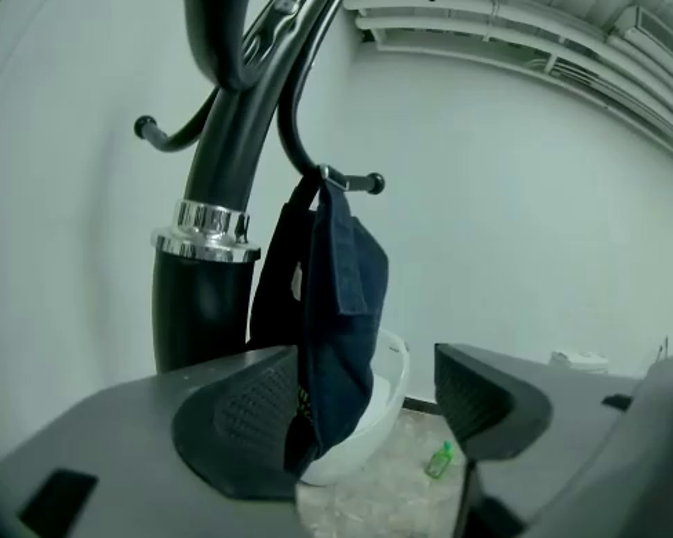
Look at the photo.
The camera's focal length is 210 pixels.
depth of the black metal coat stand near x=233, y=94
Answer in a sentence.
From the lens, the black metal coat stand near x=233, y=94 is about 9.5 cm away.
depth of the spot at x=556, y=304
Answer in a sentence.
From the lens, the spot at x=556, y=304 is about 92.2 cm away.
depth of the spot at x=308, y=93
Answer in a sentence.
From the lens, the spot at x=308, y=93 is about 93.8 cm away.
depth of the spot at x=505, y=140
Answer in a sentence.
From the lens, the spot at x=505, y=140 is about 94.7 cm away.
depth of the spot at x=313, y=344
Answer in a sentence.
From the lens, the spot at x=313, y=344 is about 10.5 cm away.
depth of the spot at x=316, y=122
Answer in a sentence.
From the lens, the spot at x=316, y=122 is about 111.6 cm away.
